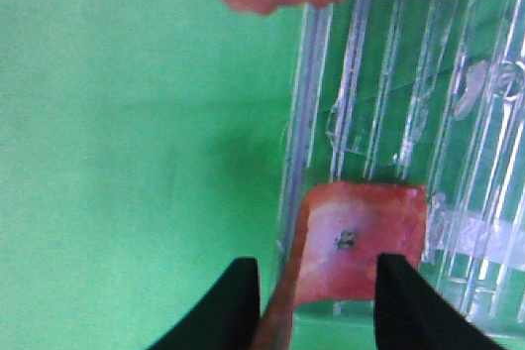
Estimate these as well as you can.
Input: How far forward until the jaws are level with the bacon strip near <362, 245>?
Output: I'd say 0.041 m.
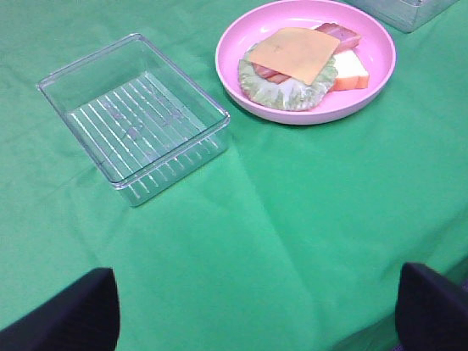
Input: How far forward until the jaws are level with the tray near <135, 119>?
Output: I'd say 0.383 m.
